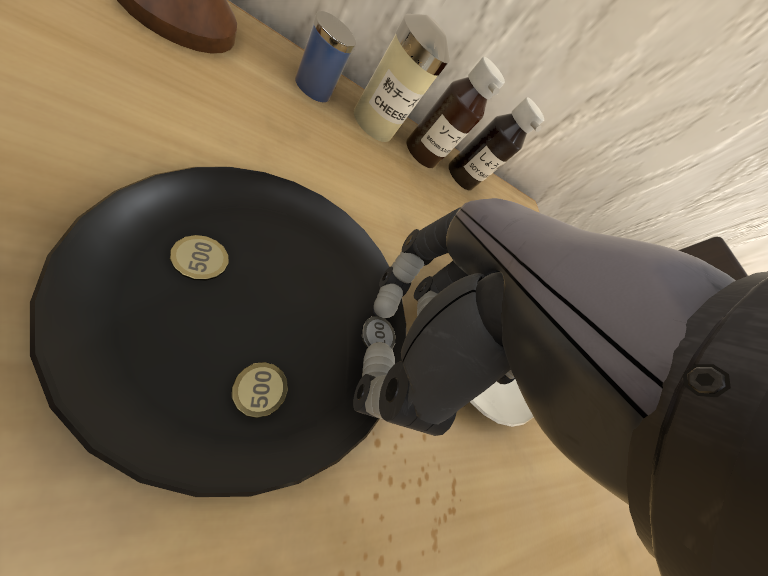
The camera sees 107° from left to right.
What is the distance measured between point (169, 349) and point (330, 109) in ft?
0.858

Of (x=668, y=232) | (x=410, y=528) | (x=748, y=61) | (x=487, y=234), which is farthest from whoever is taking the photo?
(x=668, y=232)

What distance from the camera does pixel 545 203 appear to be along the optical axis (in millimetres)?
547

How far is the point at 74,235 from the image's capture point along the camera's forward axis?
4.68 inches

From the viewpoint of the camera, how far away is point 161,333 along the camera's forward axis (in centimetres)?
13.1

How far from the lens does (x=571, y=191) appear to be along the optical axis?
522 millimetres

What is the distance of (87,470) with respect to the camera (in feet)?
0.362

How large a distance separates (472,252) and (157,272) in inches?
5.76

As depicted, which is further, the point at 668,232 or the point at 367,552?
the point at 668,232

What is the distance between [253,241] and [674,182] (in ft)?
2.306

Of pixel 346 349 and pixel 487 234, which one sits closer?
pixel 487 234

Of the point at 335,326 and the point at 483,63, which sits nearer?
the point at 335,326

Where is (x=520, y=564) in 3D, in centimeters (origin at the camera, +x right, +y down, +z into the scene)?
(9.6, 19.3, 20.1)

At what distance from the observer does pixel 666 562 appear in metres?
0.037

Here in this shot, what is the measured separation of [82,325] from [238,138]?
0.158 meters

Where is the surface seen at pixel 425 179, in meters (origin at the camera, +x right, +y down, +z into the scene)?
(0.048, -0.126, 0.334)

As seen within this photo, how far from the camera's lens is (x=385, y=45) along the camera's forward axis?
31.3cm

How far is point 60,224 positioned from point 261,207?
0.091 m

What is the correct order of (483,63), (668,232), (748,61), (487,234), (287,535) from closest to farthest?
(487,234), (287,535), (483,63), (748,61), (668,232)

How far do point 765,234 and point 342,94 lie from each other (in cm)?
100.3

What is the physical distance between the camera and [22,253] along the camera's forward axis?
124 mm

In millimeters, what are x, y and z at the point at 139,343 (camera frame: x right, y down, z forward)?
(-107, 24, 125)

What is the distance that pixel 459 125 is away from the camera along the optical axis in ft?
0.984
